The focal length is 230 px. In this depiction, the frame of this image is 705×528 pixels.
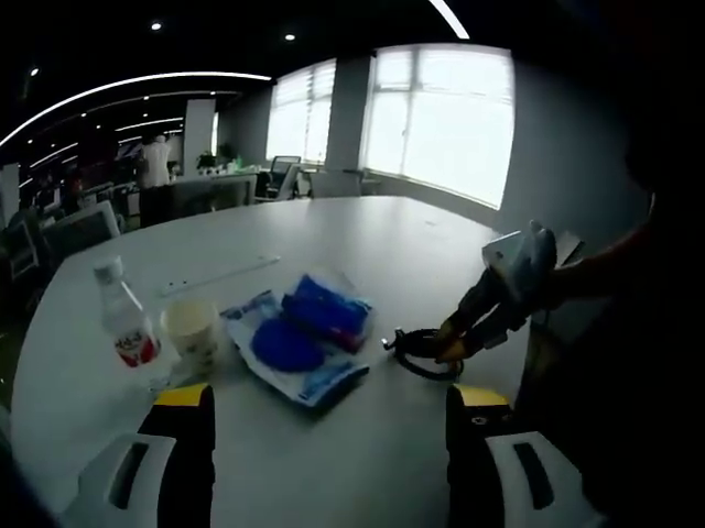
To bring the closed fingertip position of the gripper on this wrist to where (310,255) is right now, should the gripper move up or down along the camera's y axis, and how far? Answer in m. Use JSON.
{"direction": "up", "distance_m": 0.108}

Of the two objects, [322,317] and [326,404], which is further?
[322,317]

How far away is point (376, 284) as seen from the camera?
0.483 meters

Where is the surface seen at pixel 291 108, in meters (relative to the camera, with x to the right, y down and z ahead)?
(-0.905, -3.093, 3.326)

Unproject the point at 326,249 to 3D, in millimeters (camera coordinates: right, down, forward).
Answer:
(-39, -79, 610)

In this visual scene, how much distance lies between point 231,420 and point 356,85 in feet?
11.464

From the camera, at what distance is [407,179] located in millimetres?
2410

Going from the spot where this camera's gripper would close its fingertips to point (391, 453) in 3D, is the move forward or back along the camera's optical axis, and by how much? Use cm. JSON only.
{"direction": "forward", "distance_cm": 7.5}

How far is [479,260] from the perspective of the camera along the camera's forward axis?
0.672 m

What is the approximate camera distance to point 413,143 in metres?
2.249

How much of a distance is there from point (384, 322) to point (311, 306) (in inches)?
5.00

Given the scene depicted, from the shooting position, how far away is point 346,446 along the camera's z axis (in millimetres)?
207

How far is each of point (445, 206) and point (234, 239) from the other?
2169mm

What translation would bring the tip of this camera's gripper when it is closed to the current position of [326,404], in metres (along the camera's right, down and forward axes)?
(-0.015, 0.100, 0.128)

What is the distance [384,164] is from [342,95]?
4.193ft

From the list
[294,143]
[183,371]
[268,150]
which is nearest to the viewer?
[183,371]

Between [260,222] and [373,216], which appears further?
[373,216]

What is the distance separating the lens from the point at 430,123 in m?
1.993

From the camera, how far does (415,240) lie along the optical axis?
735mm

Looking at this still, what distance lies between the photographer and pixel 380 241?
0.687m

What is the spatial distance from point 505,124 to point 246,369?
99.48 inches

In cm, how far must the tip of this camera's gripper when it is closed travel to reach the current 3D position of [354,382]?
18.1

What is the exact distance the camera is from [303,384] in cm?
26.3

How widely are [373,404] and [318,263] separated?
0.356m

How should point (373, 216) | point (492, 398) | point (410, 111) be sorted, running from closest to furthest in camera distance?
point (492, 398), point (373, 216), point (410, 111)

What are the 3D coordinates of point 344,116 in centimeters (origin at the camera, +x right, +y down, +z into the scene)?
(3.8, -226.3, 266.3)

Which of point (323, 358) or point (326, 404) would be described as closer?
point (326, 404)
